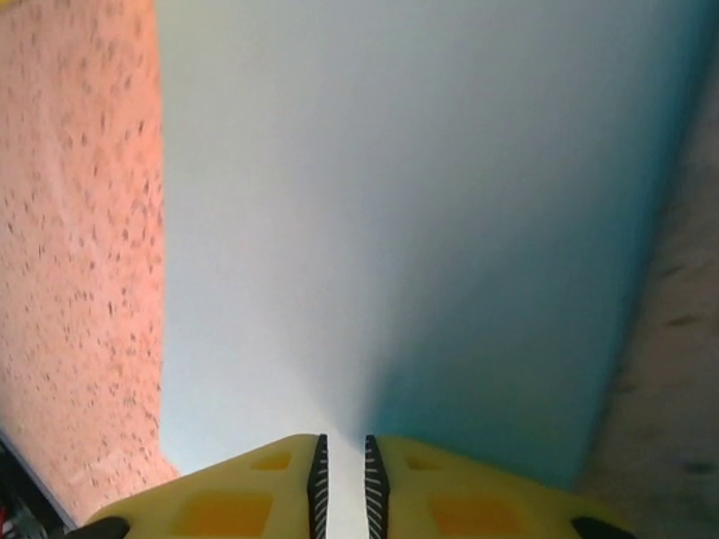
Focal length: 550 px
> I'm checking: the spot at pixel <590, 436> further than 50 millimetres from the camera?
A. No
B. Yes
B
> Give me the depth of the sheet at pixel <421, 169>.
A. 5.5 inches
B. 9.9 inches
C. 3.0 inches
C
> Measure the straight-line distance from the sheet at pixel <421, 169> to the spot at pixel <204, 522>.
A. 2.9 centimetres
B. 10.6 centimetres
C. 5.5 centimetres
C
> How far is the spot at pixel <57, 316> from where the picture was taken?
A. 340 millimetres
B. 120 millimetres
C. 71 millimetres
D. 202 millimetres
D
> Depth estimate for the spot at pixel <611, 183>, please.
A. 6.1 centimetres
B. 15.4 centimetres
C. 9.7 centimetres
A
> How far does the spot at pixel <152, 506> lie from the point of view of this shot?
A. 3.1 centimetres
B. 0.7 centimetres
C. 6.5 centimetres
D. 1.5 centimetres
C
